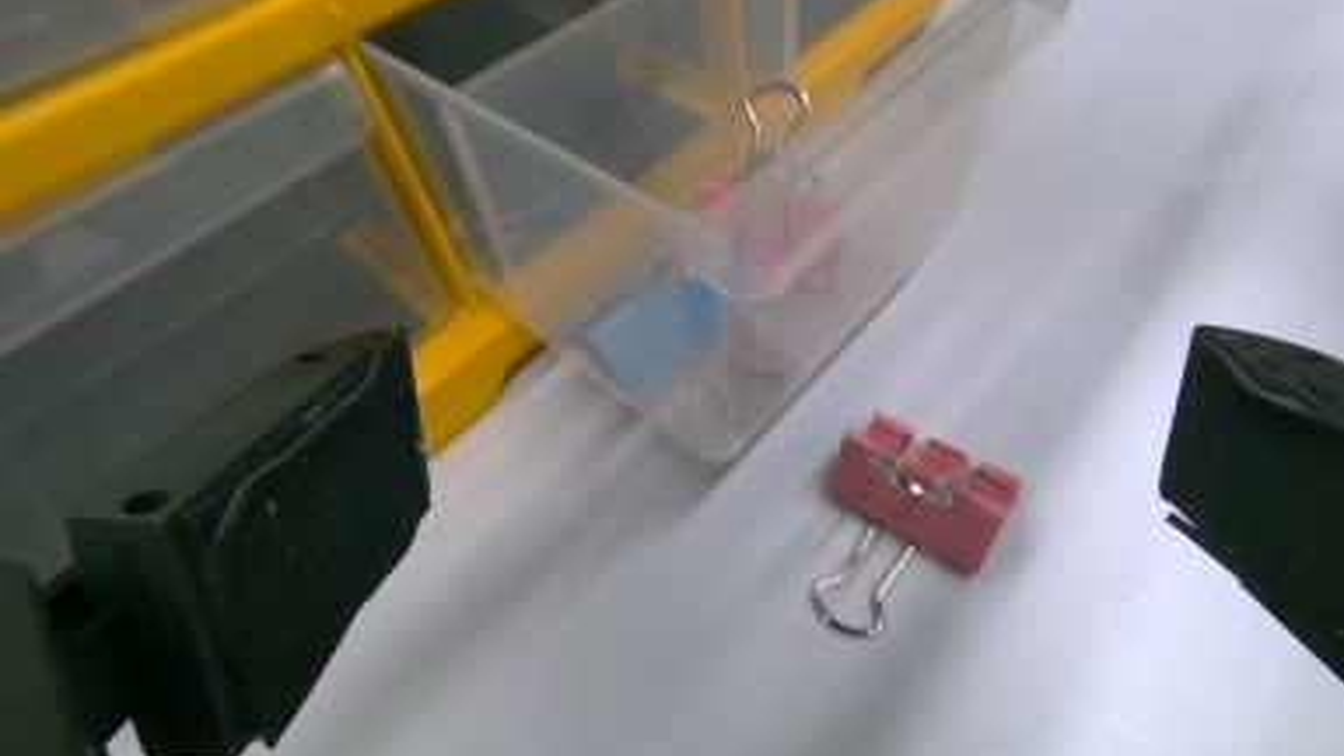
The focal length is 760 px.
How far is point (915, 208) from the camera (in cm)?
20.1
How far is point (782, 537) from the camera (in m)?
0.189
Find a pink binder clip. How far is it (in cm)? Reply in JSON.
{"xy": [908, 481], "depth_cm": 18.0}
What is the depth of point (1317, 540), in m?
0.070
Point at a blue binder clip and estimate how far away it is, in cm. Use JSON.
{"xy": [642, 330], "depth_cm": 15.8}
